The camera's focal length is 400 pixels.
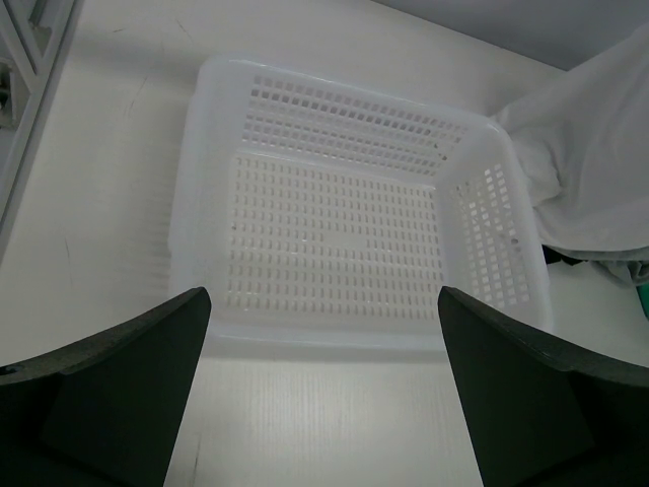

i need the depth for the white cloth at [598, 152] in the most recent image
49.8cm
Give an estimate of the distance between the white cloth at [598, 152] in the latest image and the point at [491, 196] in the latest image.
17.4cm
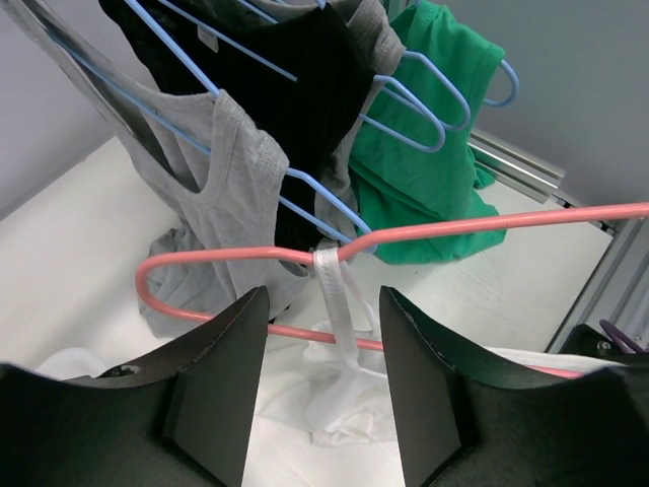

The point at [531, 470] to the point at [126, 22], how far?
42.0cm
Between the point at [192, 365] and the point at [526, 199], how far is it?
61.2cm
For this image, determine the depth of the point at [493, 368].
7.4cm
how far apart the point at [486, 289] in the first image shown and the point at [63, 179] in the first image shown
44.2cm
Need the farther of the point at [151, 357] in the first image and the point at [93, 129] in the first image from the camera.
the point at [93, 129] in the first image
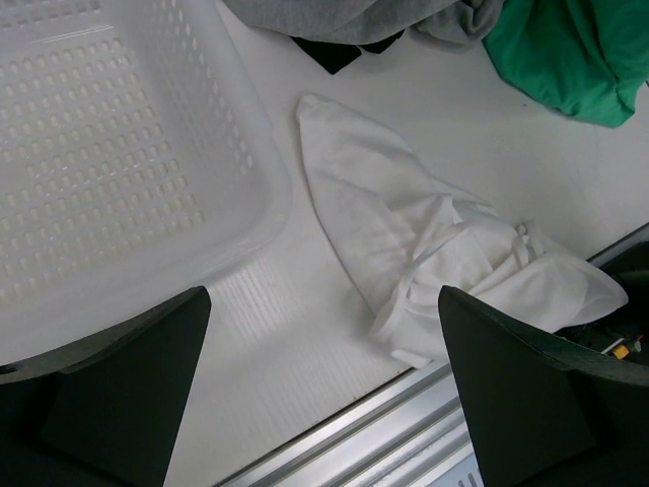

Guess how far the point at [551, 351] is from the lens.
8.6cm
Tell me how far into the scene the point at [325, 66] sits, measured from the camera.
37.3cm
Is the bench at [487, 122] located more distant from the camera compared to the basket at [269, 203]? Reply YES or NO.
YES
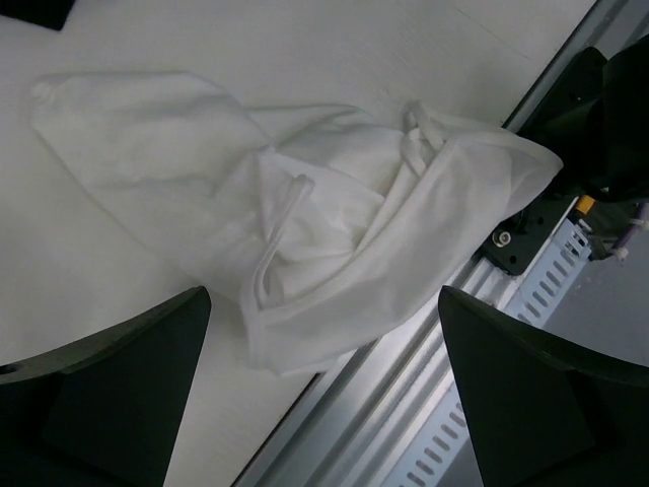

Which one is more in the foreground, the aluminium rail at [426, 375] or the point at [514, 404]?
the point at [514, 404]
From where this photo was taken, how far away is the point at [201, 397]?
26.9cm
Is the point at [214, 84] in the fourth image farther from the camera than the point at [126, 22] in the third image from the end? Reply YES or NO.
NO
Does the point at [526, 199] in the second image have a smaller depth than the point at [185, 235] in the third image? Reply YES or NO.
NO
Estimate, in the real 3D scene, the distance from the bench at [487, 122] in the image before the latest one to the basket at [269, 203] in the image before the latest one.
29.7cm
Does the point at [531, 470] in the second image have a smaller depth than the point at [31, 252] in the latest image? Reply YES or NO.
YES
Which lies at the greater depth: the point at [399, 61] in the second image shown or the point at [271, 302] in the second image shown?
the point at [271, 302] in the second image shown
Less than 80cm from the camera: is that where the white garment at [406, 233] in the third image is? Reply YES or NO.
YES
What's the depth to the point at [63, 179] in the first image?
37.2cm
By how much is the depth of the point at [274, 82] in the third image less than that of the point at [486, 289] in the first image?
7.5cm
